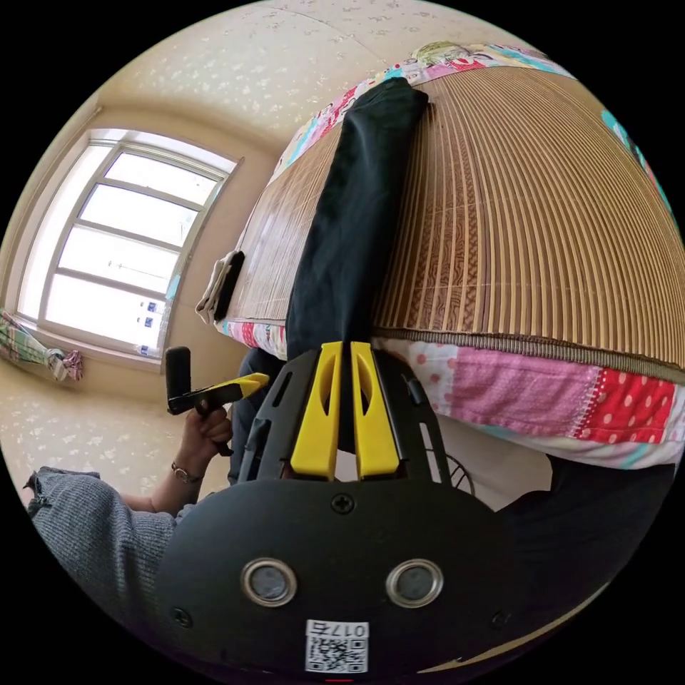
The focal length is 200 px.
1. which is deeper pixel x=226, y=342 or pixel x=491, y=401
Options: pixel x=491, y=401 | pixel x=226, y=342
pixel x=226, y=342
2. which is deeper pixel x=262, y=316 or pixel x=504, y=417
Options: pixel x=504, y=417 | pixel x=262, y=316
pixel x=262, y=316
3. which is deeper pixel x=388, y=309 or pixel x=481, y=248
Options: pixel x=481, y=248 | pixel x=388, y=309
pixel x=388, y=309
4. Guess how far pixel x=180, y=308 is from the lens.
Options: 49.7 inches | 15.1 inches | 27.4 inches
49.7 inches
5. Between pixel x=481, y=248 and pixel x=504, y=417, what's the distance?
Options: 11.5 inches | 5.6 inches
5.6 inches
6. I need the actual distance from pixel x=262, y=316 to pixel x=180, y=308, not the on-screen one.
Options: 7.6 inches | 55.1 inches | 28.4 inches | 14.7 inches
55.1 inches
